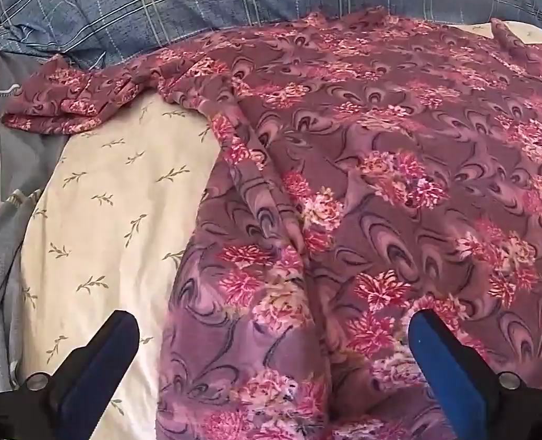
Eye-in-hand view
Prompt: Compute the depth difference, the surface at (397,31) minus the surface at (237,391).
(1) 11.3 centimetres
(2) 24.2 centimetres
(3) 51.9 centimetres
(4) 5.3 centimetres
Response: 2

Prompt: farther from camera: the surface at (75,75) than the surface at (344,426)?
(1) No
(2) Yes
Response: 2

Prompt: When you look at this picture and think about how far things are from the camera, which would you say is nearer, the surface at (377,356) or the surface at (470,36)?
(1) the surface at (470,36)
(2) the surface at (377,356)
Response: 2

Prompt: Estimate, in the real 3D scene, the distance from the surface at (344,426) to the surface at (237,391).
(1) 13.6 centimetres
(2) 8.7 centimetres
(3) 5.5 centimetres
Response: 3

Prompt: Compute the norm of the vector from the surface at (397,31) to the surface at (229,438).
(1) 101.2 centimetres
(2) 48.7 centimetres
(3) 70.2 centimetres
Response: 2

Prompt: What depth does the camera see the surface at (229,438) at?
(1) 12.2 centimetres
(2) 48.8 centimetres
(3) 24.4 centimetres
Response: 1

